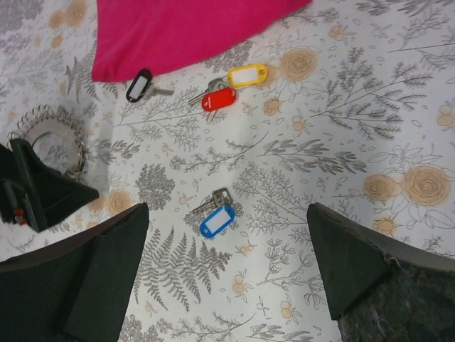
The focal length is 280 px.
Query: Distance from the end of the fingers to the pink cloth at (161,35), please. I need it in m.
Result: Approximately 0.303 m.
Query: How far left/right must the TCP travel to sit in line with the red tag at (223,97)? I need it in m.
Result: Left: 0.008 m.
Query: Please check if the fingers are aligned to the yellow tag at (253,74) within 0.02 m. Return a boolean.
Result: False
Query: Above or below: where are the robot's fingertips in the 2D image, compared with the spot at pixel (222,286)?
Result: Above.
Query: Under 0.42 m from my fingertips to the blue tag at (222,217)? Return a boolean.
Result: True
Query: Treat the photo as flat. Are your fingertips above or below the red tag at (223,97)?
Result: Below.
